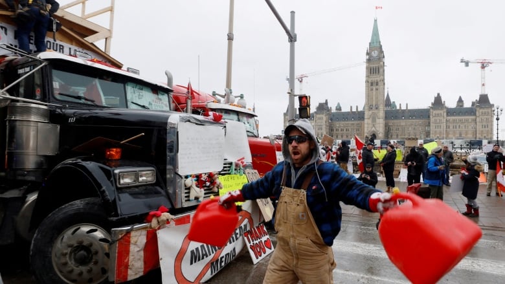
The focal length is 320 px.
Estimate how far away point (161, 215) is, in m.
3.273
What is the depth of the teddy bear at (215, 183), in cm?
428.9
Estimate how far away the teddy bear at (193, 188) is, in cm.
385.0
